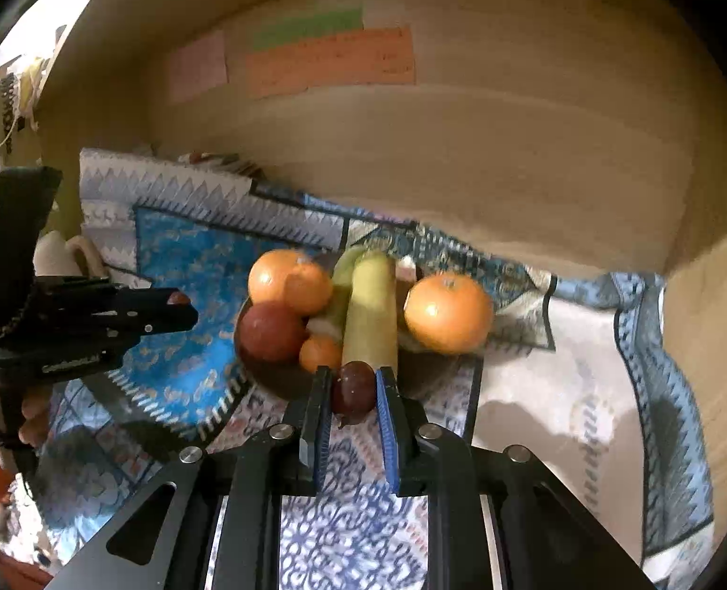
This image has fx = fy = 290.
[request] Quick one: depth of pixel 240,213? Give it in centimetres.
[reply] About 30.1 cm
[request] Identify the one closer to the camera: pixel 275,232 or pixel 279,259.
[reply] Pixel 279,259
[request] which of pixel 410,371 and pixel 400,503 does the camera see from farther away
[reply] Pixel 410,371
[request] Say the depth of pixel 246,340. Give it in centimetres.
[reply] About 20.2 cm
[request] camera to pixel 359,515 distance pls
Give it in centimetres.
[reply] About 13.4 cm
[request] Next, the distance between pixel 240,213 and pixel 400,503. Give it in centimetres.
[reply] About 31.4 cm
